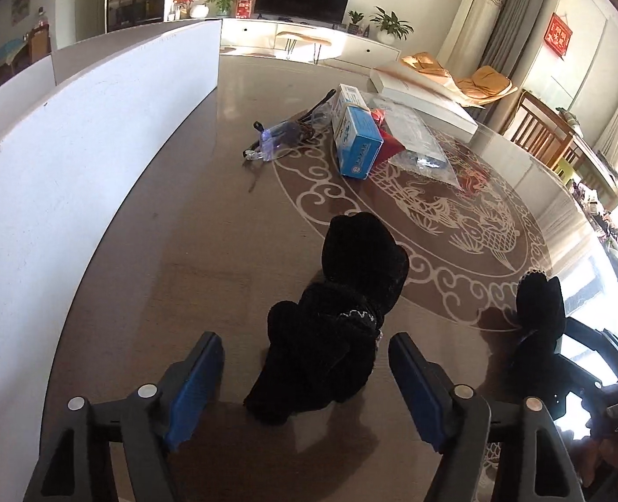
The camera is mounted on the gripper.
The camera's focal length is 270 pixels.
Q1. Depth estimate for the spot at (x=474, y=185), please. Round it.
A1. about 29 centimeters

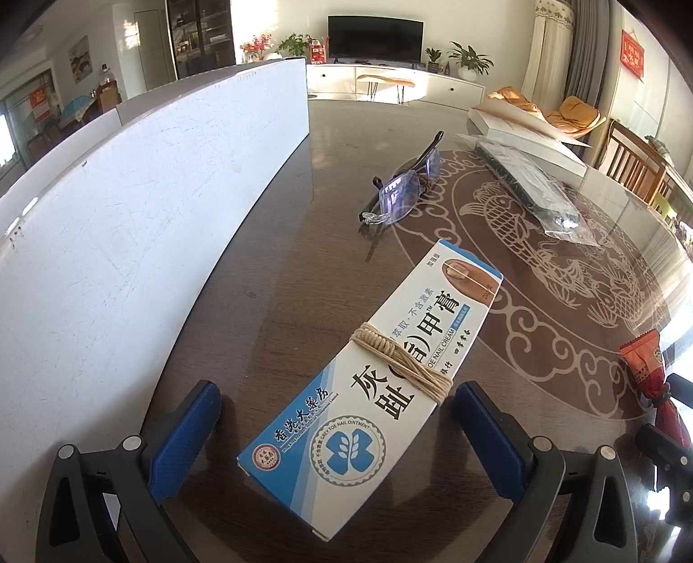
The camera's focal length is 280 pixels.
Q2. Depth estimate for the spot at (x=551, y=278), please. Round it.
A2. about 16 centimeters

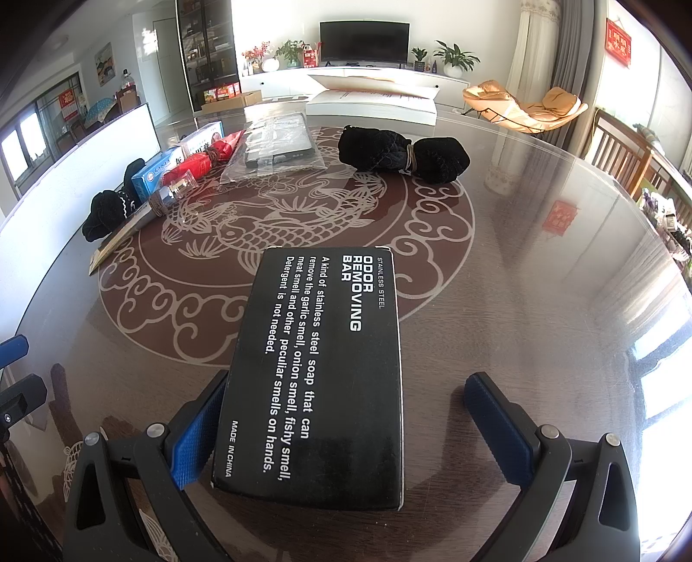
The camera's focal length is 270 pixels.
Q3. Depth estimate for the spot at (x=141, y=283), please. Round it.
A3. about 15 centimeters

